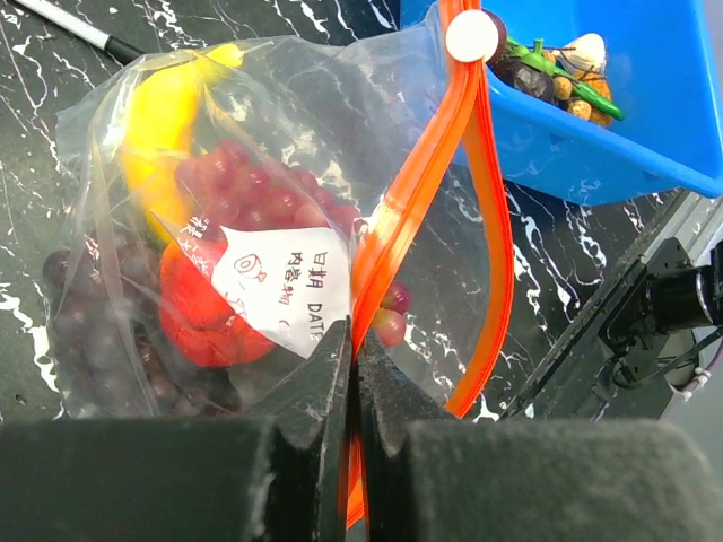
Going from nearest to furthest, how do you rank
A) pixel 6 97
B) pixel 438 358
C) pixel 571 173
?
pixel 6 97 < pixel 438 358 < pixel 571 173

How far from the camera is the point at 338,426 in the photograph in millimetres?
83

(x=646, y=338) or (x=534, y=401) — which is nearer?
(x=534, y=401)

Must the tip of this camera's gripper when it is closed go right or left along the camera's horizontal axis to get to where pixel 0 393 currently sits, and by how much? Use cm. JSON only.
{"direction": "left", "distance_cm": 18.6}

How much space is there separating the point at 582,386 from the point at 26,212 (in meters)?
0.461

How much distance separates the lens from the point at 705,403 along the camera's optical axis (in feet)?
1.792

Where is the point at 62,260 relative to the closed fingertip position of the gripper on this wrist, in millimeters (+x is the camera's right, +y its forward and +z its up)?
(-167, 125, 26)

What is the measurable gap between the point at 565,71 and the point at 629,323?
26.5 cm

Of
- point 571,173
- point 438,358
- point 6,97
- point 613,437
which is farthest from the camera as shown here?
point 571,173

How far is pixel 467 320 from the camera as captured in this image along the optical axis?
0.410 m

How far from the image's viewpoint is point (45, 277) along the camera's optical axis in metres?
0.272

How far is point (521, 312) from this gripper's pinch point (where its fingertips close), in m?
0.329

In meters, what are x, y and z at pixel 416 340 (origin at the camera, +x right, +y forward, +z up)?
(0.043, 0.380, -0.054)

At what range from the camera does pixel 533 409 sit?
0.422 m

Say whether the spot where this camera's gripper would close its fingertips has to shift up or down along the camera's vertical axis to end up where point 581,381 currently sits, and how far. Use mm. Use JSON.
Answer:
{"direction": "down", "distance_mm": 84}

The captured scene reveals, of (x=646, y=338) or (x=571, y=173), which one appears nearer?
(x=571, y=173)

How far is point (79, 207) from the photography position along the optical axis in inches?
11.16

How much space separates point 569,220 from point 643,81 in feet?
0.534

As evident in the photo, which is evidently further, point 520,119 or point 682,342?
point 682,342

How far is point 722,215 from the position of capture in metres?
0.664

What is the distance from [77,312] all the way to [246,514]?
274mm

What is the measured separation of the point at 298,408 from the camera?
85 mm

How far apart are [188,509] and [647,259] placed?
0.627 meters

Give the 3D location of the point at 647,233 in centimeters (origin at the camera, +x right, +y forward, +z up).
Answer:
(33.7, 57.1, 4.4)

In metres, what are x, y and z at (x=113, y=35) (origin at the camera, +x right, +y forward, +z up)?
(-0.165, 0.323, 0.157)

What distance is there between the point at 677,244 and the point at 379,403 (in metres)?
0.625

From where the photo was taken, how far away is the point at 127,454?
0.033 meters
